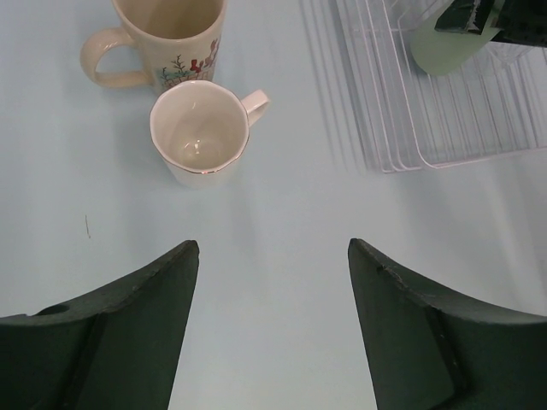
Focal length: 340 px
**If you swept your gaze across the photo from one side edge to the other, which edge, right or left, should you start from to reach the cup as late as possible?**
right

**Between the dish rack at (420, 120) and the image centre, which has the larger pixel x-coordinate, the centre or the object?**
the object

